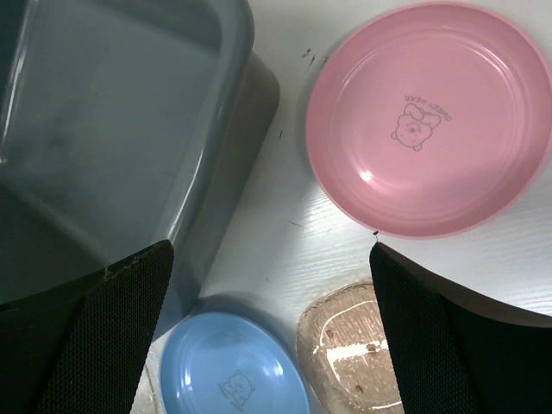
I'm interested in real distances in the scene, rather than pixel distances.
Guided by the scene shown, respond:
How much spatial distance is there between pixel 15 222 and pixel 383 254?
1.764ft

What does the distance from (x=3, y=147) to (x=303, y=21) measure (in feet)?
1.73

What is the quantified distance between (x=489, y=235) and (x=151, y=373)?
0.44m

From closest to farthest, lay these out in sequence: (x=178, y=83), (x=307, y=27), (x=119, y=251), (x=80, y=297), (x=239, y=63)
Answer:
(x=80, y=297), (x=239, y=63), (x=307, y=27), (x=178, y=83), (x=119, y=251)

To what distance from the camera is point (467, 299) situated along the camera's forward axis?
0.275 ft

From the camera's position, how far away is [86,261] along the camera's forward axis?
1.477 feet

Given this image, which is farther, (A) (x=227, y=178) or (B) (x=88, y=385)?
(A) (x=227, y=178)

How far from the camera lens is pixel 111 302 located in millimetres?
97

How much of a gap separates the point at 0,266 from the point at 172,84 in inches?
11.50

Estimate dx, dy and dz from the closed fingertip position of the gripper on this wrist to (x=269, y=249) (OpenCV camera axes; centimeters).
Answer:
(-1.0, 3.0, 22.3)

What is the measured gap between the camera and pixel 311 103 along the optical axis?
0.32 meters

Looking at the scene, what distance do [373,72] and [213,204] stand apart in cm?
19.4

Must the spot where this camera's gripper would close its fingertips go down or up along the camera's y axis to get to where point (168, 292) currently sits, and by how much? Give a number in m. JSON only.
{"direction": "down", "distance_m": 0.058}

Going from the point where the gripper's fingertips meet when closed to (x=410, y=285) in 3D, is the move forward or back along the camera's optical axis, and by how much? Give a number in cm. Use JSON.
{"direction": "back", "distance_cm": 4.8}

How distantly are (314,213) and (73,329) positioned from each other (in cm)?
28.3

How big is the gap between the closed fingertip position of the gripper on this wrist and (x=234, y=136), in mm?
164

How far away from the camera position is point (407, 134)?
0.31 m

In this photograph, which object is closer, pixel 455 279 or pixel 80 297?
pixel 80 297

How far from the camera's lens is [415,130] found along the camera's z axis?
306 millimetres

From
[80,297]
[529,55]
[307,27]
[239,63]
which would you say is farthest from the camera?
[307,27]

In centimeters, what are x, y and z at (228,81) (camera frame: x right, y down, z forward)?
(-3.7, -8.1, 22.2)

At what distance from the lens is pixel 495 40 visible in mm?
275

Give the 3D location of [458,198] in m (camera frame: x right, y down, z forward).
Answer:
(0.153, -0.005, 0.295)

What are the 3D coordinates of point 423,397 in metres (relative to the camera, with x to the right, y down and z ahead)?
(0.038, 0.053, 0.092)

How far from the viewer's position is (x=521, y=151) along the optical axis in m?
0.27

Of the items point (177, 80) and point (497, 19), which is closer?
point (497, 19)

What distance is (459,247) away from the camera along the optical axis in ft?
0.98
